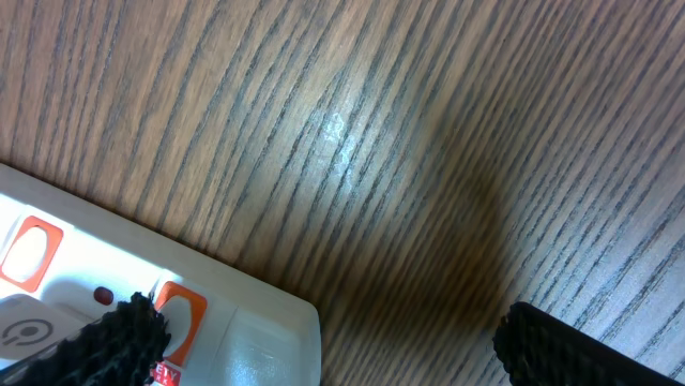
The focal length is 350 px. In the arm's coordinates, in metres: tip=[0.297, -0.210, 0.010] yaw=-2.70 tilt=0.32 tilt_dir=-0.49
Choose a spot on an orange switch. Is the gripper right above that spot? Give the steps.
Orange switch: pixel (183, 311)
Spot straight below the gripper: (350, 288)
Error right in the image ≈ -0.046 m
Error up in the image ≈ -0.002 m
Image right, in the arm's axes = (cos(yaw), sin(yaw)) = (cos(-2.70), sin(-2.70)) = (-0.904, -0.427)
Image up, in the arm's axes = (-sin(yaw), cos(yaw)) = (0.427, -0.904)
Move = error right × image right + error up × image up = -0.046 × (-0.904, -0.427) + (-0.002) × (0.427, -0.904) = (0.041, 0.021) m
Goal = tip + move = (0.297, -0.210) + (0.041, 0.021) = (0.338, -0.189) m
Length of the move = √(0.041² + 0.021²) = 0.046 m
Lined up (within 0.02 m)? 0.046 ≥ 0.02, so no
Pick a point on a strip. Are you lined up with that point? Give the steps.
Strip: pixel (257, 332)
Spot straight below the gripper: (350, 288)
Error right in the image ≈ -0.024 m
Error up in the image ≈ -0.008 m
Image right, in the arm's axes = (cos(yaw), sin(yaw)) = (cos(-2.70), sin(-2.70)) = (-0.904, -0.427)
Image up, in the arm's axes = (-sin(yaw), cos(yaw)) = (0.427, -0.904)
Move = error right × image right + error up × image up = -0.024 × (-0.904, -0.427) + (-0.008) × (0.427, -0.904) = (0.018, 0.017) m
Goal = tip + move = (0.297, -0.210) + (0.018, 0.017) = (0.315, -0.193) m
Length of the move = √(0.018² + 0.017²) = 0.025 m
Lined up (within 0.02 m)? 0.025 ≥ 0.02, so no
